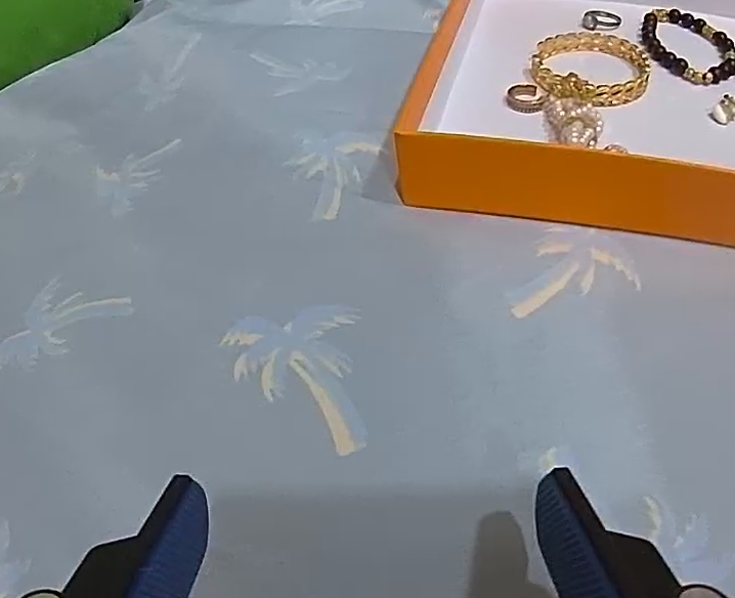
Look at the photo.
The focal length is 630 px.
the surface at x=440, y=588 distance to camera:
124 mm
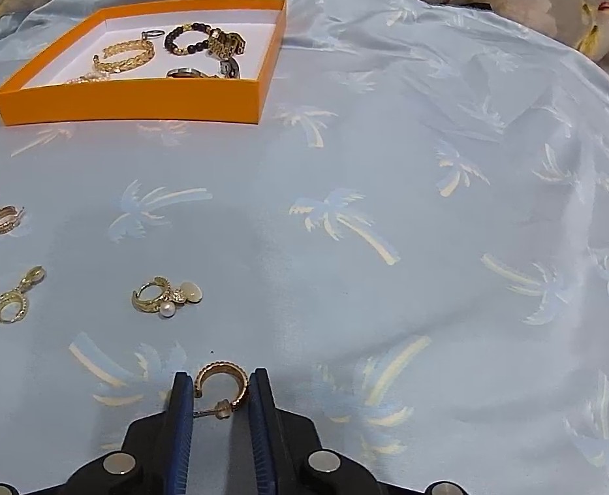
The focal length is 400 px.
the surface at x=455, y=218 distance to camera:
200 mm
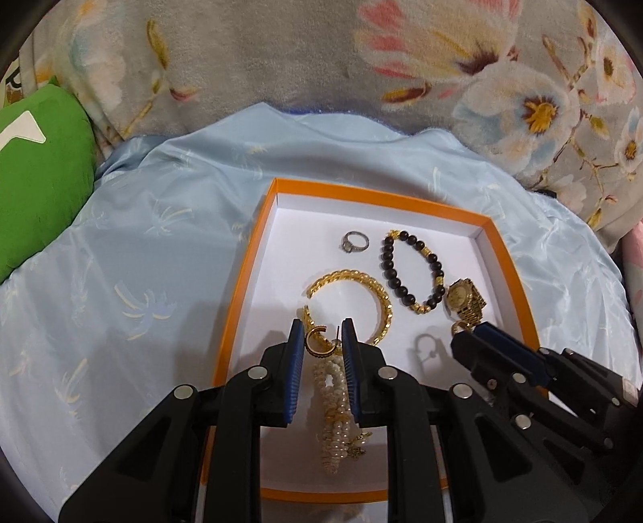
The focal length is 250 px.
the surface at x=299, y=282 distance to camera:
166 mm
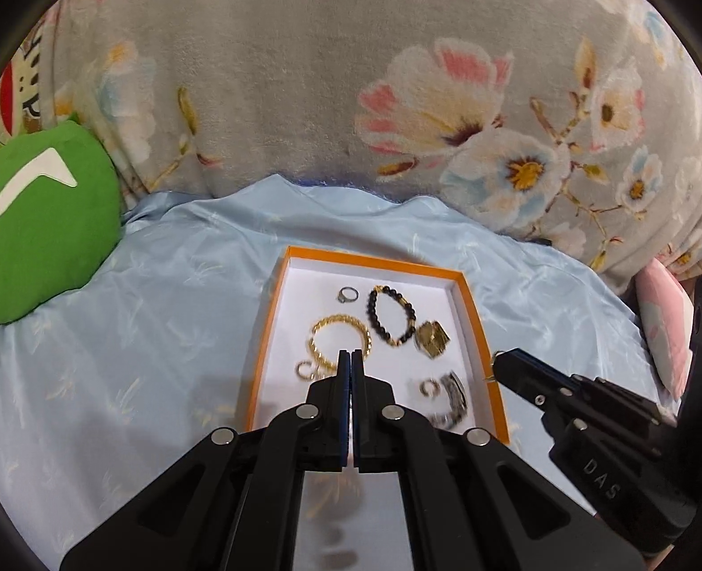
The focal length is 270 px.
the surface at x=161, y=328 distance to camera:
211 mm
